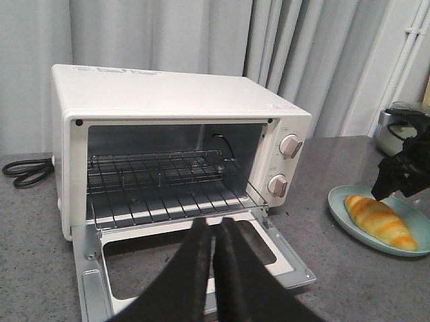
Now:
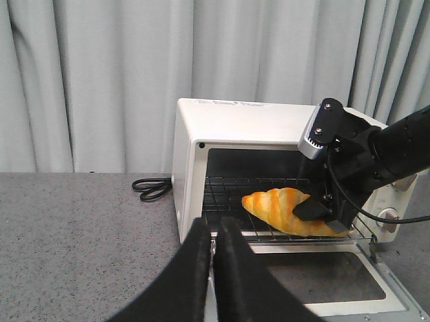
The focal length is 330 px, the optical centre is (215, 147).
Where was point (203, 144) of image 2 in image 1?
[80, 121]
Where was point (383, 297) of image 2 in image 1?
[274, 260]
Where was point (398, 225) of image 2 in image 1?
[286, 190]
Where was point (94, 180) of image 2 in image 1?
out of view
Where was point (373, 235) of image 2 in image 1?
[265, 202]
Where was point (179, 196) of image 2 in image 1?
[59, 179]
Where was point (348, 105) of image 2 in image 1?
[243, 74]
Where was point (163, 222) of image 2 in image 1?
[44, 210]
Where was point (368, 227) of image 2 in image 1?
[260, 194]
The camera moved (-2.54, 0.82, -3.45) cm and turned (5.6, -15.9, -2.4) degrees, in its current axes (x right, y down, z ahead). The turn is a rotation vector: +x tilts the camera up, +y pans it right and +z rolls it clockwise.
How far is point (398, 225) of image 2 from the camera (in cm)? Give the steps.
Same point in image 1: (286, 190)
Lens distortion: small
Without the rotation = (286, 190) rotated by (-5.6, 15.9, 2.4) degrees = (390, 236)
Shift in y = 236 - 225 = 11 px
Pixels from centre = 236 - 147 = 89 px
Depth = (focal length · move down - pixels from centre · move ahead) / shift = (330 · 0.82 - 89 · (-3.45)) / 11 = (270.6 - (-307.05)) / 11 = 577.65 / 11 = 52.5 cm
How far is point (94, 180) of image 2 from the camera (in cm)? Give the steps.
Same point in image 1: out of view, so can't triangulate
Estimated depth ≈ 69.4 cm
